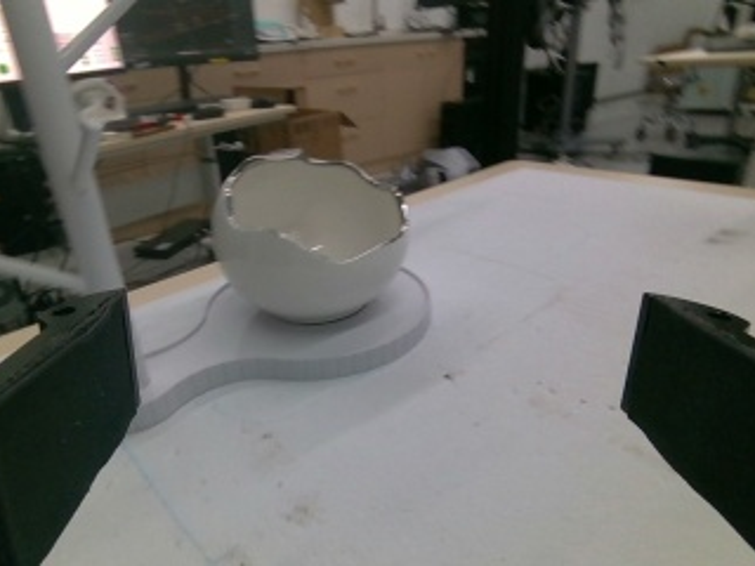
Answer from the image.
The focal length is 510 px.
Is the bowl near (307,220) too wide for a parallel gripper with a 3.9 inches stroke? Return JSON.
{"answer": true}
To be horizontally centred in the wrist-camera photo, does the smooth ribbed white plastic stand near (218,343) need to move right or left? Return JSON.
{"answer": "right"}
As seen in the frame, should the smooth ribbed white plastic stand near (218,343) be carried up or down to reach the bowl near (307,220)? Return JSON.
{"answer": "up"}
